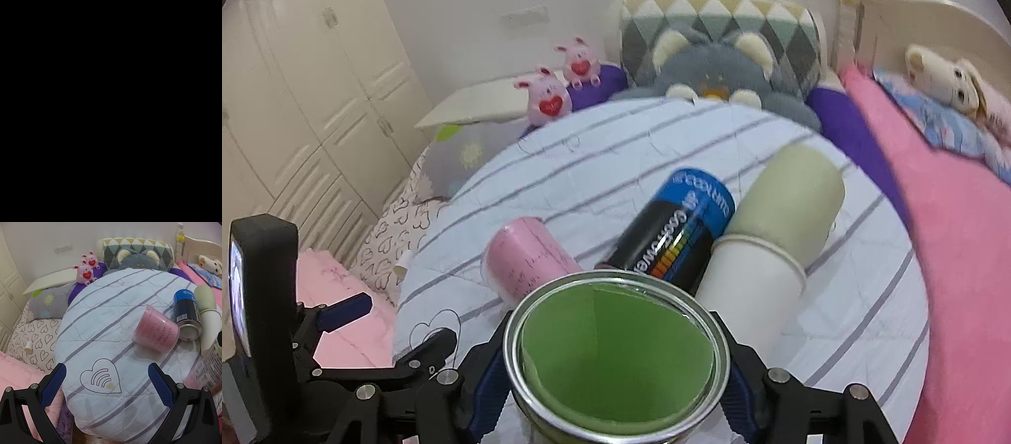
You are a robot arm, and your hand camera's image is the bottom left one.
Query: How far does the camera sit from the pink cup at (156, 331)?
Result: about 14.8 cm
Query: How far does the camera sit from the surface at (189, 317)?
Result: about 15.1 cm
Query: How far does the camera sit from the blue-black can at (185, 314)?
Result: about 15.9 cm
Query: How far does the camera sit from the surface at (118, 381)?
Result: about 15.9 cm
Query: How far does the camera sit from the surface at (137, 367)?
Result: about 17.0 cm
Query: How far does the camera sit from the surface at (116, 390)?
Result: about 15.1 cm
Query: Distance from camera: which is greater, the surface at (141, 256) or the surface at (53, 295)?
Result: the surface at (53, 295)
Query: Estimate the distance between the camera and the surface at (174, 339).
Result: about 14.2 cm
